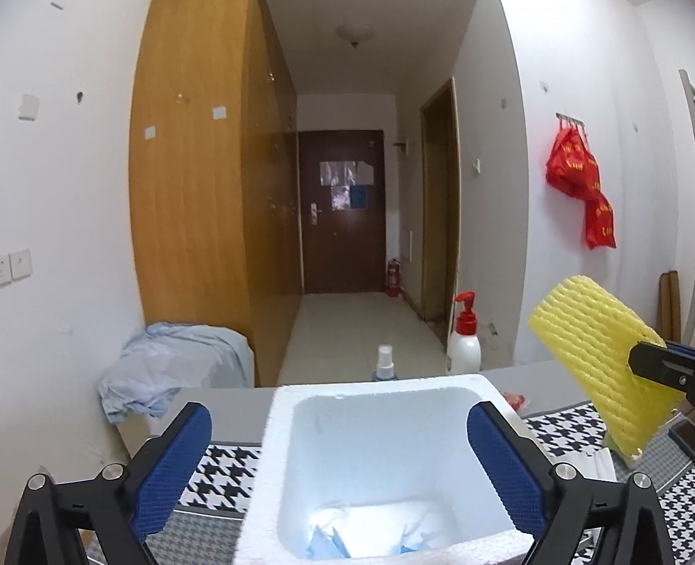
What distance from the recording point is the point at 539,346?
1402 millimetres

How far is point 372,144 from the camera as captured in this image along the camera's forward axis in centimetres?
365.8

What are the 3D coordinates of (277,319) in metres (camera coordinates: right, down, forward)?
(-0.477, 0.246, 2.116)

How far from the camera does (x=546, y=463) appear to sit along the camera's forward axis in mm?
65

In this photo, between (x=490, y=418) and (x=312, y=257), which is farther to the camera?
(x=312, y=257)

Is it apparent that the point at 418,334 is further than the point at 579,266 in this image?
Yes

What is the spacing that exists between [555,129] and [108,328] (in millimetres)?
2231

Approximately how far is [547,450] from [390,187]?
373.8 cm

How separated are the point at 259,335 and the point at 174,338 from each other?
447 mm

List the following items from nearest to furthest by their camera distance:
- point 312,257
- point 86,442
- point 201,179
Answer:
point 86,442 < point 201,179 < point 312,257

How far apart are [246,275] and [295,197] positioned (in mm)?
2358

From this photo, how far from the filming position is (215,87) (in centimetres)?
115.2

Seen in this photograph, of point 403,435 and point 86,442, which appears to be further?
point 86,442

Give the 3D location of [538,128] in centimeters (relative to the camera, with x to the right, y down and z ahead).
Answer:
(89.6, -74.6, 116.6)

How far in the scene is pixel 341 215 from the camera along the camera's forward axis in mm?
3828

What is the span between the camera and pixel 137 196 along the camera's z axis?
48.49 inches

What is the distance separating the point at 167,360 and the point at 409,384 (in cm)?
118.3

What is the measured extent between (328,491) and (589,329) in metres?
0.257

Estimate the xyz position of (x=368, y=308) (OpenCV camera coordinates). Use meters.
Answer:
(0.221, 0.280, 3.389)

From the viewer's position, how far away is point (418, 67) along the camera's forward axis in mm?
2514

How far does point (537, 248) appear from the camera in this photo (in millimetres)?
1291

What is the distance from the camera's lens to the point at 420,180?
9.399ft

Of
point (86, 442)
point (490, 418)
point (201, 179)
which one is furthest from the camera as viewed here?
point (201, 179)
